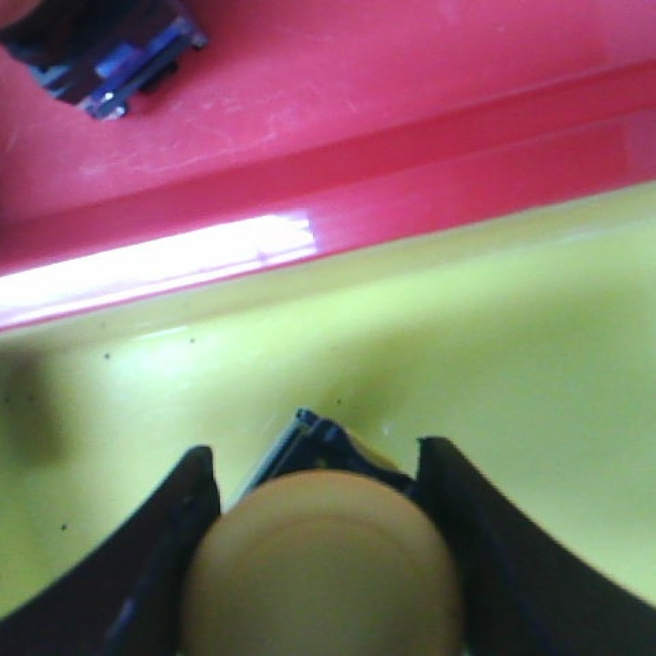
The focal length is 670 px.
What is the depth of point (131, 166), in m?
0.170
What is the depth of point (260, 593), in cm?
8.5
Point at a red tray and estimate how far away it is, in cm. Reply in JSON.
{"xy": [427, 137], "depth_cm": 14.9}
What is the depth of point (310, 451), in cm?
14.5
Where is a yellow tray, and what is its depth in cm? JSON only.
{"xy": [591, 356], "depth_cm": 17.0}
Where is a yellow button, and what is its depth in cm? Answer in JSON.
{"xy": [324, 566], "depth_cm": 8.6}
